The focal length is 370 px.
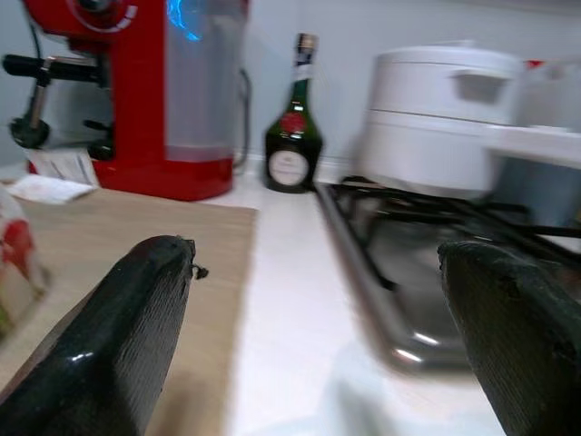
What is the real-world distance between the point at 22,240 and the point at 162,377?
175mm

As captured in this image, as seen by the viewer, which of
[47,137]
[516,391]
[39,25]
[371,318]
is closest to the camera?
[516,391]

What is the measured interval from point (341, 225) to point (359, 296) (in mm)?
142

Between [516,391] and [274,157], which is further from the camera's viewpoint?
[274,157]

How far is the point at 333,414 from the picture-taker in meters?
0.170

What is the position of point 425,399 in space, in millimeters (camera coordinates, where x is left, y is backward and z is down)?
(-67, -183, 92)

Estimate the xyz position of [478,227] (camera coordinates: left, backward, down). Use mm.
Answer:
(-198, -385, 14)

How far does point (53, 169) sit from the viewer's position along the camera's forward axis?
0.451 meters

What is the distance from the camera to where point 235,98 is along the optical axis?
1.688 ft

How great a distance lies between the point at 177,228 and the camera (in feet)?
1.217

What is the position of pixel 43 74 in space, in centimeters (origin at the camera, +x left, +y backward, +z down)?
(29.9, -44.5, -16.9)

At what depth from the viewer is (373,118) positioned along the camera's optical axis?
0.492m

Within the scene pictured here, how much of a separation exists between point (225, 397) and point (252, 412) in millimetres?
14

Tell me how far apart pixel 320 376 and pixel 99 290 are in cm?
15.2

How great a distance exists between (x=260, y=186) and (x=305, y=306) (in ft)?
1.166

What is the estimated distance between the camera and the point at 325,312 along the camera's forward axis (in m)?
0.252

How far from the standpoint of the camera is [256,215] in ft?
1.449

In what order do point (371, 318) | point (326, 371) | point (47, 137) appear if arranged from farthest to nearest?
1. point (47, 137)
2. point (371, 318)
3. point (326, 371)

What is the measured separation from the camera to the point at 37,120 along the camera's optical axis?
1.561 feet

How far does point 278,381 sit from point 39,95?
0.471 metres

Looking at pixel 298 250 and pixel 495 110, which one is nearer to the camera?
pixel 298 250

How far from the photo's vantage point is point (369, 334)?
22.9 cm

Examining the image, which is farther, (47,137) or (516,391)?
(47,137)
